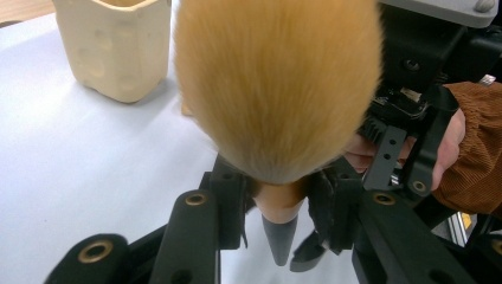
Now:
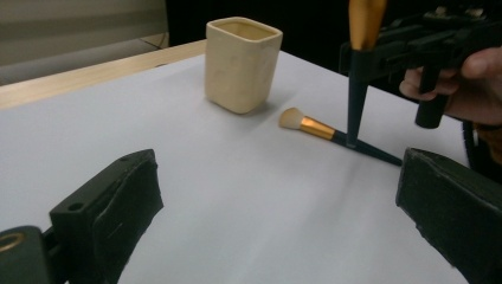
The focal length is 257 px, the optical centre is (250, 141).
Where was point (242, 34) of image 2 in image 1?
out of view
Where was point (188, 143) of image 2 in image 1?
[52, 160]
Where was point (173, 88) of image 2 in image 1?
[23, 67]
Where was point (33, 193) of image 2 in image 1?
out of view
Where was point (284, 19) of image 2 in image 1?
out of view
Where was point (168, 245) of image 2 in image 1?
out of view
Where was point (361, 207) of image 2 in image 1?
hidden
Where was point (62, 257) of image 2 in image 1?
on the gripper
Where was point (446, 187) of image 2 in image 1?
on the gripper
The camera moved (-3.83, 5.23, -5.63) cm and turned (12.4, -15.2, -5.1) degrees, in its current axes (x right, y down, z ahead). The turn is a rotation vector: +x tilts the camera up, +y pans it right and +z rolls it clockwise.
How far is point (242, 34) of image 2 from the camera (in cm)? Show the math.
Match in image 1: out of view, so can't triangulate
Estimated depth ≈ 37.5 cm
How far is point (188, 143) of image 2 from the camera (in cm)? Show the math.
Match in image 1: (52, 160)
Lens distortion: small
Without the rotation = (52, 160) rotated by (-12.4, 15.2, 5.1) degrees = (137, 198)
Shift in y = 198 - 143 = 55 px
Pixels from centre = 198 - 141 = 57 px
Depth = (focal length · move down - pixels from centre · move ahead) / shift = (257 · 5.23 - 57 · (-5.63)) / 55 = (1344.11 - (-320.91)) / 55 = 1665.02 / 55 = 30.3 cm
